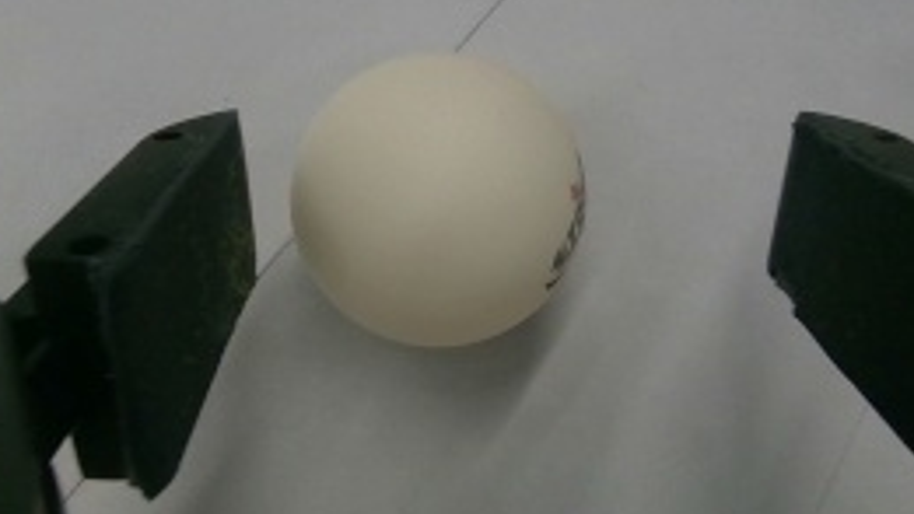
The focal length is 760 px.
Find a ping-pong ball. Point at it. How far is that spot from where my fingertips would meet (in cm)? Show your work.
Where the fingertips would meet: pixel (497, 193), depth: about 10.8 cm
Ping-pong ball: pixel (435, 194), depth: about 8.7 cm
Forward = object depth - fingertip depth = 8.7 - 10.8 = -2.1 cm
Right of the fingertips: about -0.8 cm
Down from the fingertips: about 0.1 cm
Straight-line distance = sqrt(forward^2 + right^2 + down^2) = sqrt((-2.1)^2 + (-0.8)^2 + 0.1^2) = 2.2 cm
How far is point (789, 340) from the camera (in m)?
0.126
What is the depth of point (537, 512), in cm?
11.1
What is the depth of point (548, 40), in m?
0.140
